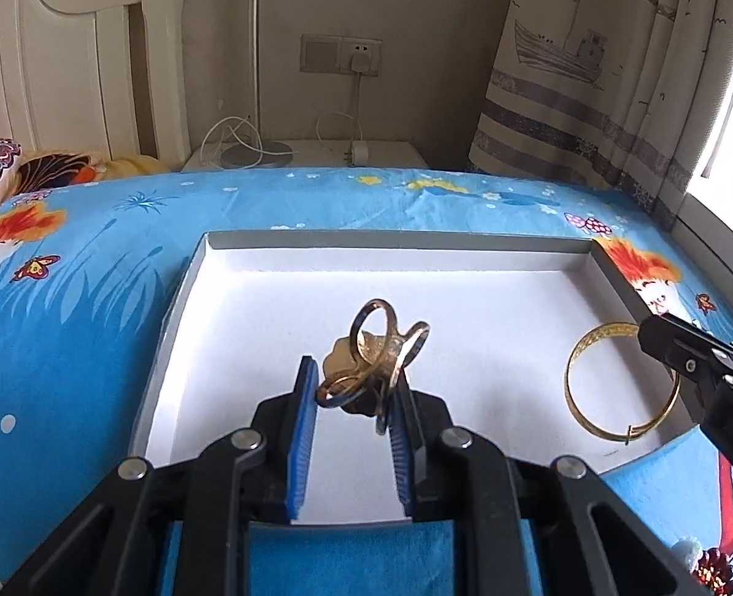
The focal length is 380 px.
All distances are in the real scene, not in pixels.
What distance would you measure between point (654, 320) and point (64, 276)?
36.5 cm

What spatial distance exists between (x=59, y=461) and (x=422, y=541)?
0.572 ft

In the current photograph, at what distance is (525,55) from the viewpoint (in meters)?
0.497

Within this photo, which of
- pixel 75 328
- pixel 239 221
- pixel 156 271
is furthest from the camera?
pixel 239 221

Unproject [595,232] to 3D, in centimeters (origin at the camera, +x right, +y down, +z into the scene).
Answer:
(24.1, -6.5, 34.1)

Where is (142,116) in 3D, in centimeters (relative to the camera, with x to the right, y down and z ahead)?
(-50.6, -40.4, 67.5)

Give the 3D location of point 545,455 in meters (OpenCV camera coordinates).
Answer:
(0.090, 0.080, 0.163)

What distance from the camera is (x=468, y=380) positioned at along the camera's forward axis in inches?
7.67

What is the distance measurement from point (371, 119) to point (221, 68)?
1.198 feet

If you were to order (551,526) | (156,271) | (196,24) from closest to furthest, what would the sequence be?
(551,526), (156,271), (196,24)

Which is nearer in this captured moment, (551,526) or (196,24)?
(551,526)

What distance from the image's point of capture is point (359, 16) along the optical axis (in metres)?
0.639

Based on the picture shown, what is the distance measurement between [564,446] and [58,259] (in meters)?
0.363

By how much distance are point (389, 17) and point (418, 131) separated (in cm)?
28.6

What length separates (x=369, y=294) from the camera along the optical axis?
0.236 meters

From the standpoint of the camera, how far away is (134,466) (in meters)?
0.062

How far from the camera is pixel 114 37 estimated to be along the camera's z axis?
51.8 cm

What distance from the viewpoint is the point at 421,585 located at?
0.390 ft

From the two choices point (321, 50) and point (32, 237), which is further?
point (321, 50)

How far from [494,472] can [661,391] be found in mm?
208

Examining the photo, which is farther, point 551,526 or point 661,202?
point 661,202

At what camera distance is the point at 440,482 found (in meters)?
0.070

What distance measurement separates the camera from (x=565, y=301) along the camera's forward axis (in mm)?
249
